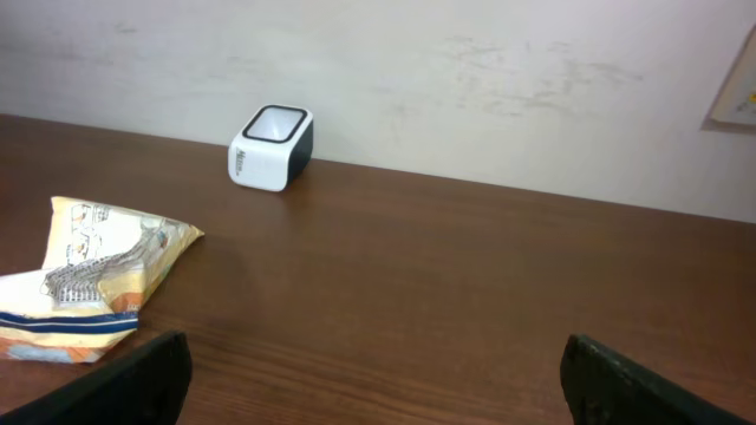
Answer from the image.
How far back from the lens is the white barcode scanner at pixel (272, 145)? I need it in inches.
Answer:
20.4 in
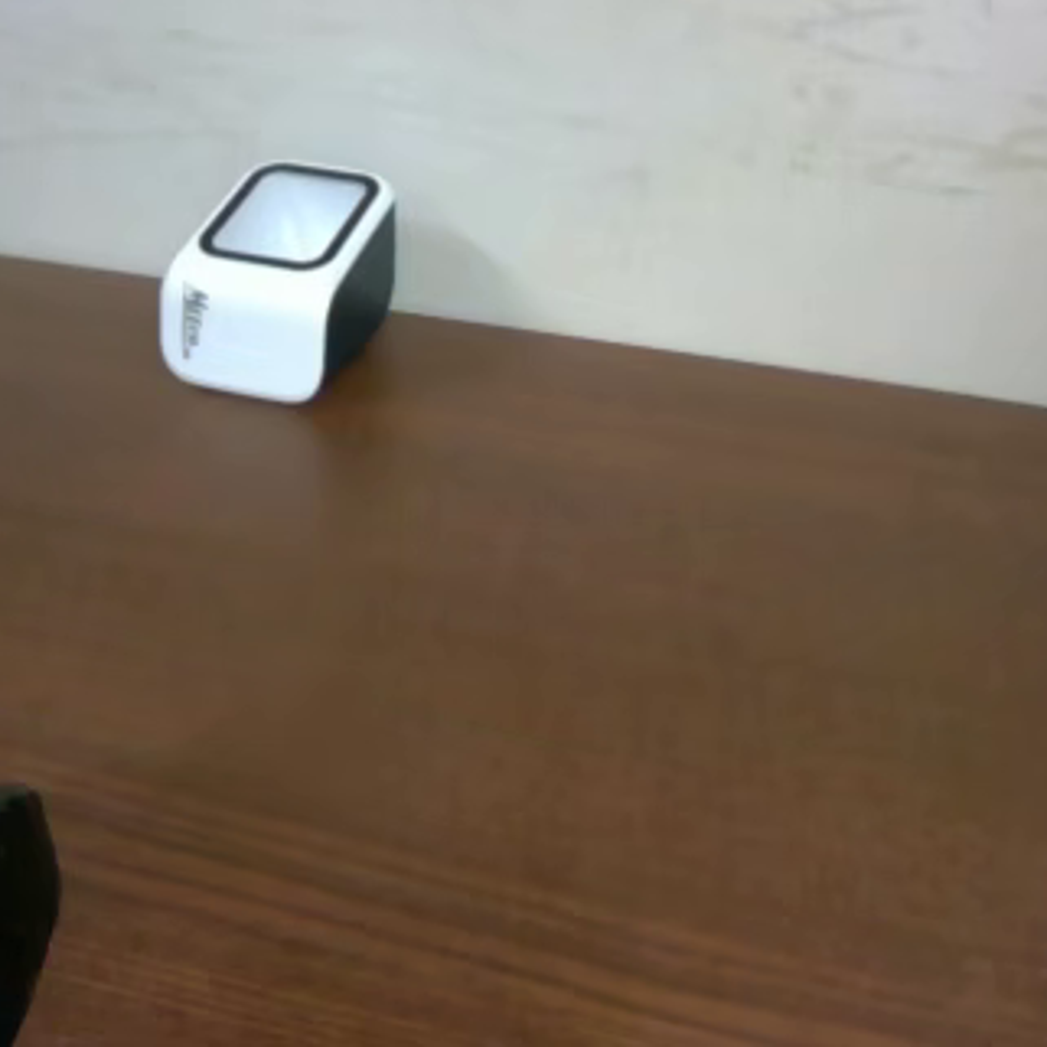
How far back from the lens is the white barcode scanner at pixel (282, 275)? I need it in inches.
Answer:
20.4 in
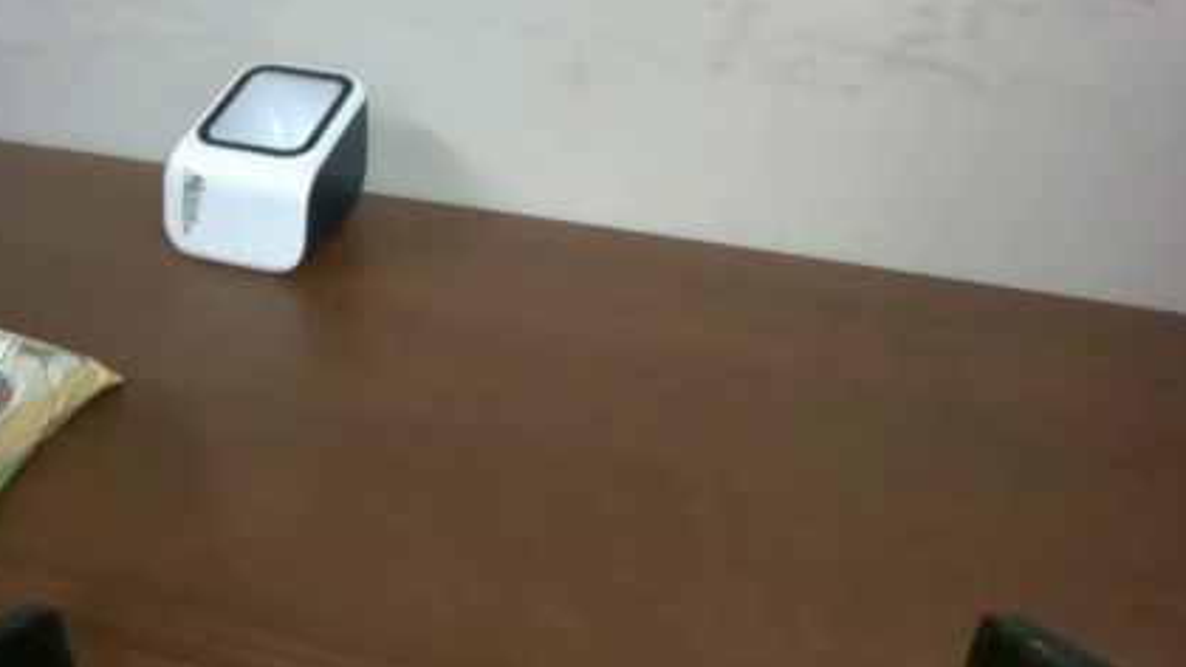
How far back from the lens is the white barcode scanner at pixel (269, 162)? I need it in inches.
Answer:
20.4 in
